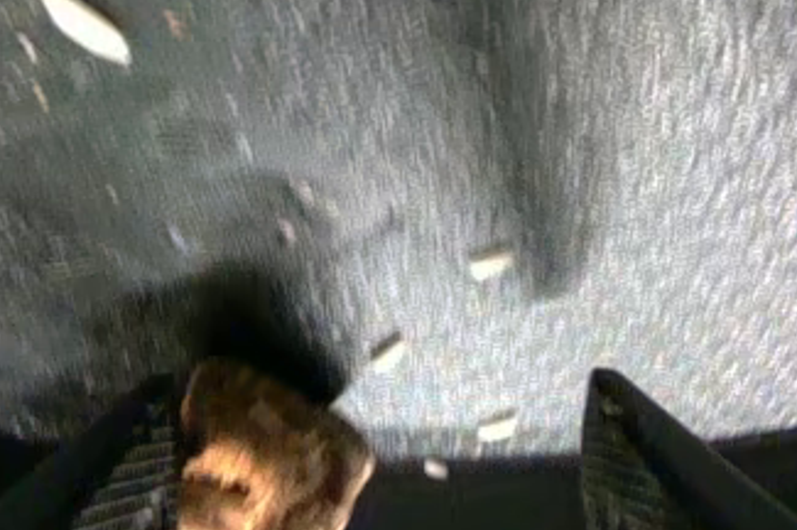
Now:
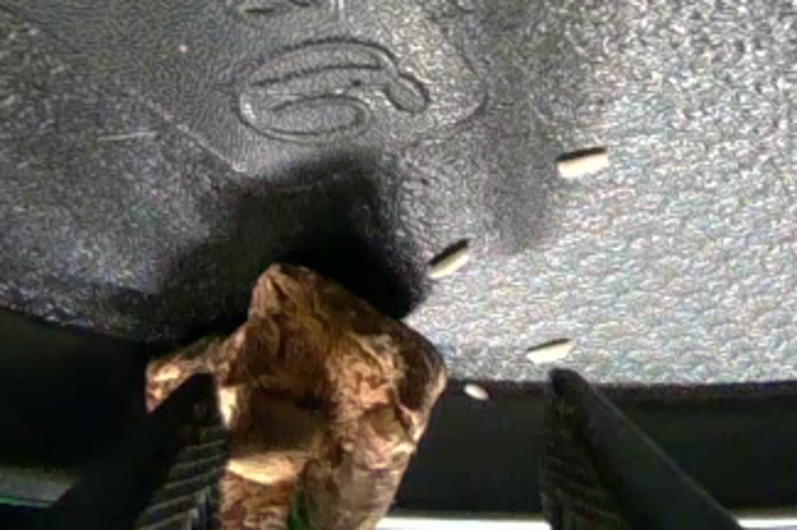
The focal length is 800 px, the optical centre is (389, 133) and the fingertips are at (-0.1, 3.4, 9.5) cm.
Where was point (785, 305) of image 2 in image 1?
[712, 369]
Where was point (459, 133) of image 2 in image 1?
[374, 242]
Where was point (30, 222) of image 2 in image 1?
out of view
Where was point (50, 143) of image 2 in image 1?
[1, 278]
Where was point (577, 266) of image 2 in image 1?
[509, 348]
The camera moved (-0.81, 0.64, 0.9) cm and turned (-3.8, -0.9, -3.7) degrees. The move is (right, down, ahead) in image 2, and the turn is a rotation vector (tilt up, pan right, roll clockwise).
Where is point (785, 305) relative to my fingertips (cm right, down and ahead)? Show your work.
In image 1: (712, 369)
Lens distortion: small
With the camera's turn undone = (712, 369) rotated by (3.8, 0.9, 3.7) degrees = (707, 334)
Parallax in x = 707 - 785 = -78 px
Pixels from centre = 707 - 389 = 318 px
Depth = (focal length * move right - pixels from centre * move ahead) / parallax = (800 * (-0.81) - 318 * 0.9) / (-78) = (-648 - 286.2) / (-78) = -934.2 / (-78) = 12.0 cm
Right of the camera = (x - centre x) * depth / focal length = (785 - 389) * 12.0 / 800 = 5.9 cm
Down from the camera = (y - centre y) * depth / focal length = (305 - 133) * 12.0 / 800 = 2.6 cm
From the fingertips = (right, down, depth) - fingertips = (5.9, 2.6, 12.0) - (-0.1, 3.4, 9.5) = (6.0, -0.8, 2.5) cm
Is that point where the fingertips would close? no
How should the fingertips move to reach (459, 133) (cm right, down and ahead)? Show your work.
In image 1: (374, 242)
Lens distortion: small
With the camera's turn undone = (374, 242) rotated by (3.8, 0.9, 3.7) degrees = (381, 188)
Parallax in x = 381 - 459 = -78 px
Pixels from centre = 381 - 389 = -8 px
Depth = (focal length * move right - pixels from centre * move ahead) / parallax = (800 * (-0.81) - (-8) * 0.9) / (-78) = (-648 - (-7.2)) / (-78) = -640.8 / (-78) = 8.2 cm
Right of the camera = (x - centre x) * depth / focal length = (459 - 389) * 8.2 / 800 = 0.7 cm
Down from the camera = (y - centre y) * depth / focal length = (133 - 133) * 8.2 / 800 = 0.0 cm
From the fingertips = (right, down, depth) - fingertips = (0.7, 0.0, 8.2) - (-0.1, 3.4, 9.5) = (0.8, -3.4, -1.3) cm
Is that point where the fingertips would close? no
